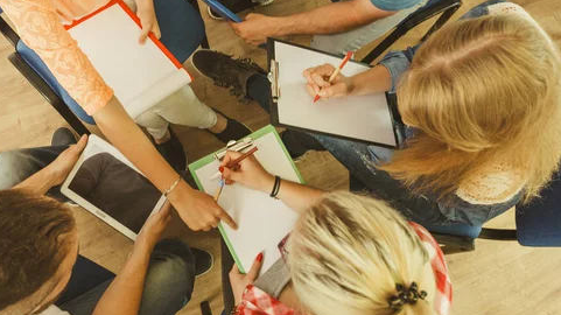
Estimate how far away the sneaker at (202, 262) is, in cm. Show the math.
Opposite edges: (197, 247), (197, 277)
Physical size across the line of sight: about 11.7 cm
Size in the image = 277 - 247 = 30 px
Focal length: about 440 px
Depth = focal length * physical size / size in the image = 440 * 11.7 / 30 = 171.6 cm
